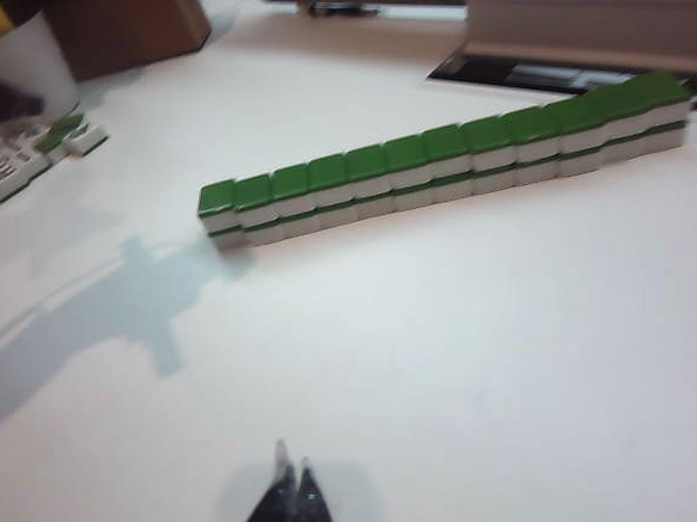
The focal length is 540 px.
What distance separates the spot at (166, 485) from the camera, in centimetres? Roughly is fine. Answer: Approximately 33 centimetres.
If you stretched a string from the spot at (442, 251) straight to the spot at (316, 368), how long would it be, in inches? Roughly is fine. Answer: Approximately 5 inches.
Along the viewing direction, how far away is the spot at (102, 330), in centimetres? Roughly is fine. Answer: Approximately 45 centimetres.
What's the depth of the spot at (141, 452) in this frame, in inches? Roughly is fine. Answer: Approximately 14 inches.
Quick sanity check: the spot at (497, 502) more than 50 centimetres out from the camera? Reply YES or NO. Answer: NO.
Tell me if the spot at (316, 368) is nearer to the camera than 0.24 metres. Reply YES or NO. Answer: NO.
